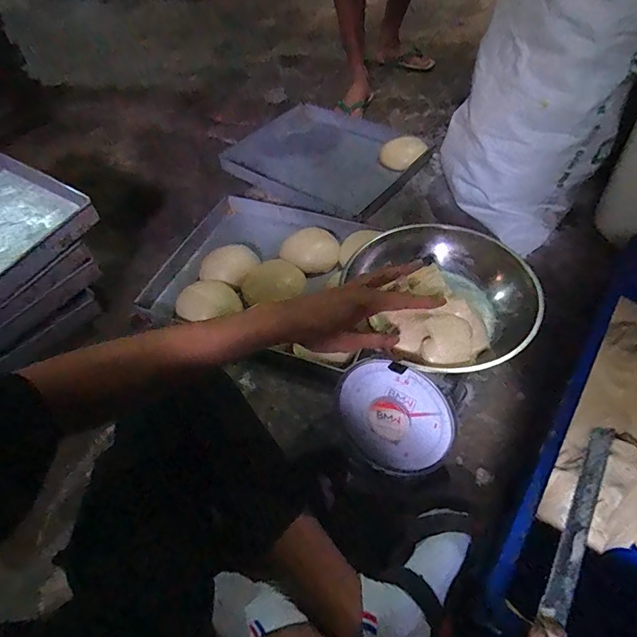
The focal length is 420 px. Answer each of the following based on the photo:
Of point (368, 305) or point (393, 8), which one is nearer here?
point (368, 305)

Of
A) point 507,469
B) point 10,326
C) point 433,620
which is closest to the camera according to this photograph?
point 433,620

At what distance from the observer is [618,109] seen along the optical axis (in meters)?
0.83

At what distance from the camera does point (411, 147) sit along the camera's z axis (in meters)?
1.15

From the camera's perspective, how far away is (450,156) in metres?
1.02

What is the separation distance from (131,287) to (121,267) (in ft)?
0.17

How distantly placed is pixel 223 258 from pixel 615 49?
82.9 cm

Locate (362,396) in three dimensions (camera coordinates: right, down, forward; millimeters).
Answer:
(68, 122, 655)

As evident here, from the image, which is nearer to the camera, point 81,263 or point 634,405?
point 634,405

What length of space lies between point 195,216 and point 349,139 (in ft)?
1.73

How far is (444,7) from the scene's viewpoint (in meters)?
1.67

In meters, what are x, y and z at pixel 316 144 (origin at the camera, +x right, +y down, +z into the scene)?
(-0.007, -0.528, 1.274)

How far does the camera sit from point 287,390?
0.80 m

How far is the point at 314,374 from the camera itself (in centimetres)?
79.9

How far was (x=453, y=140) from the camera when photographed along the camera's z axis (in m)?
0.99

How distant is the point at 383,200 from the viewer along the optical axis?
1106mm

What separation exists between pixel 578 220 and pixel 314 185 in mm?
681

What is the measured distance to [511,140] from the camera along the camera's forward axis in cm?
86.1

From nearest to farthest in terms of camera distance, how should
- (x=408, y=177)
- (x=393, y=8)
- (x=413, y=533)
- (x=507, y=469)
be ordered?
(x=413, y=533), (x=507, y=469), (x=408, y=177), (x=393, y=8)

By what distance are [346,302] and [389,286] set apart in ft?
0.22

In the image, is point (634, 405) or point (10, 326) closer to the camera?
point (634, 405)

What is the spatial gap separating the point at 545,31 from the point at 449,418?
698mm

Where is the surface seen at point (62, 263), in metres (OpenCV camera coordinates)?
(-0.480, -0.103, 0.787)
